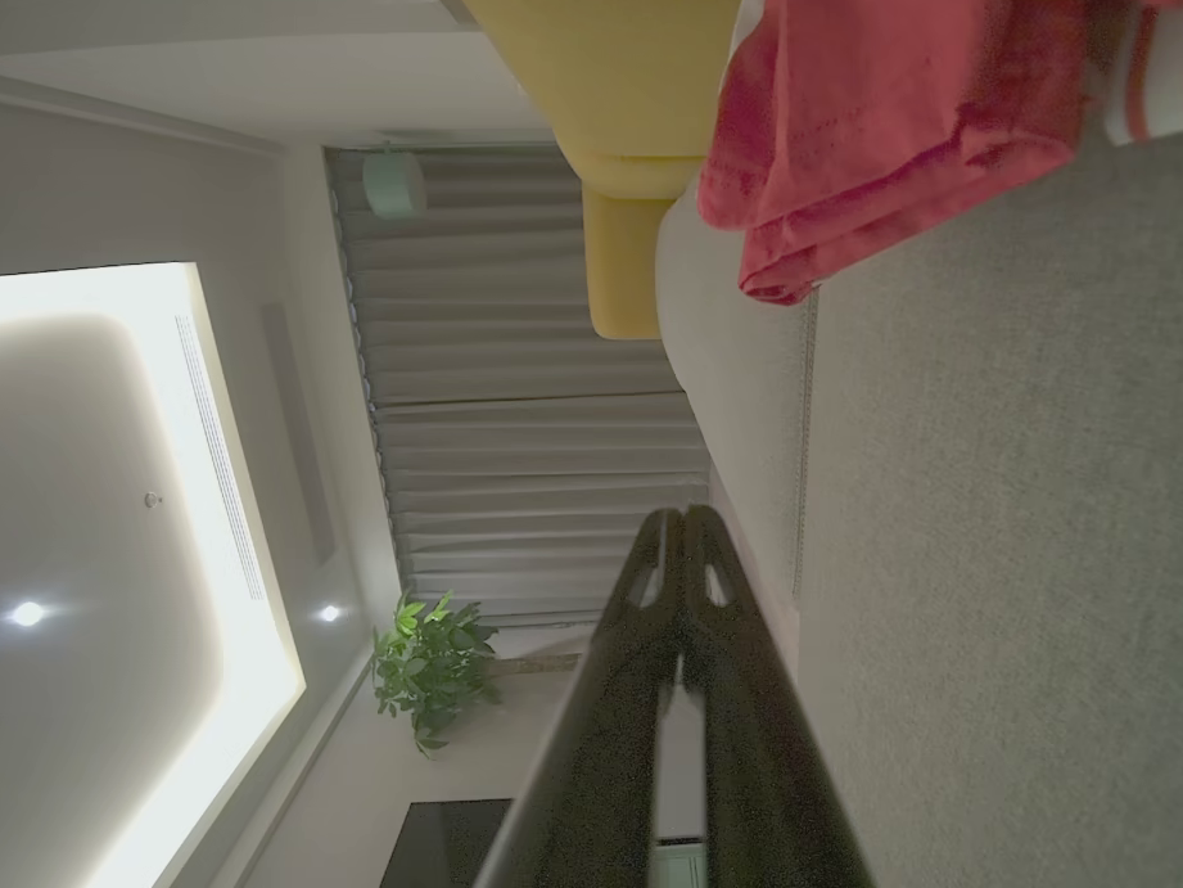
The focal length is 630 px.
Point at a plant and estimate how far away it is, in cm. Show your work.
Pixel: (433, 654)
Edge pixels: (379, 708), (482, 625)
Span in the image = √((482 − 379)² + (708 − 625)²) = 132 px
True span ≈ 71.4 cm
Distance from the camera = focal length × true span ÷ span in the image = 630 × 71.4 ÷ 132 = 340.8 cm
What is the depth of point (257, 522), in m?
3.06
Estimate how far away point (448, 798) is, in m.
3.01
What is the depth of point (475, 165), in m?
3.35
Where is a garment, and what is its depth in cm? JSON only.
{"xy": [901, 89], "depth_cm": 13.7}
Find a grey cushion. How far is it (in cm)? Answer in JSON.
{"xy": [1152, 587], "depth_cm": 13.7}
